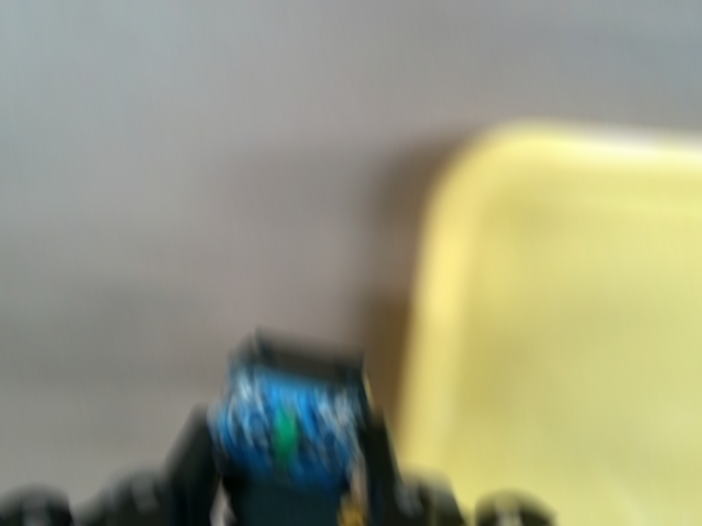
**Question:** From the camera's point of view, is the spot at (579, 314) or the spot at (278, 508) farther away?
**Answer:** the spot at (579, 314)

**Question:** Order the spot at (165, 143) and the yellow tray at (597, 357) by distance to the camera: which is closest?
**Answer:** the spot at (165, 143)

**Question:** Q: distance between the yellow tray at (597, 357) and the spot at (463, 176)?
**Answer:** ~121 millimeters

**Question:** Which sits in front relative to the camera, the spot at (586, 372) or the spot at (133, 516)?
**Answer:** the spot at (133, 516)

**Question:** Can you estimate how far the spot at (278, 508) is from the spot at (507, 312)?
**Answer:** ~152 millimeters

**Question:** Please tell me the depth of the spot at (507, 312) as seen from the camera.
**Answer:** ~259 millimeters

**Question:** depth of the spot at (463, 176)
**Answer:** ~209 millimeters

